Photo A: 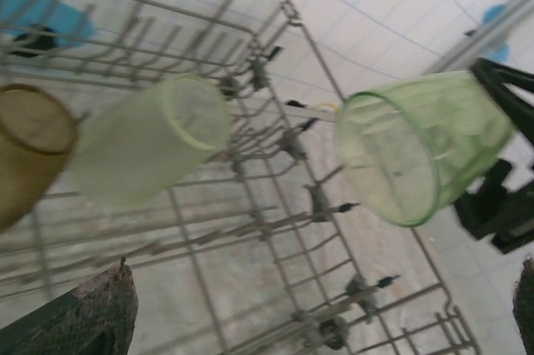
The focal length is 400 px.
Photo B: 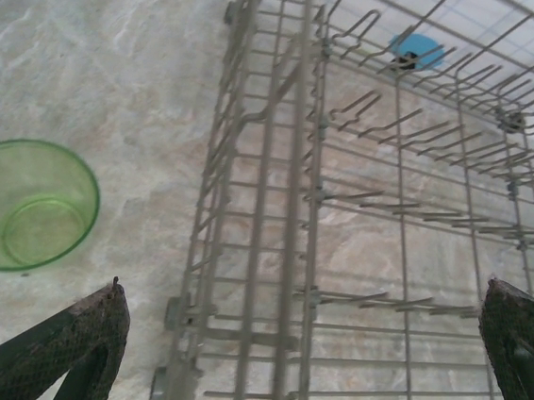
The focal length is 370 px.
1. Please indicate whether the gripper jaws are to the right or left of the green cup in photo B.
Right
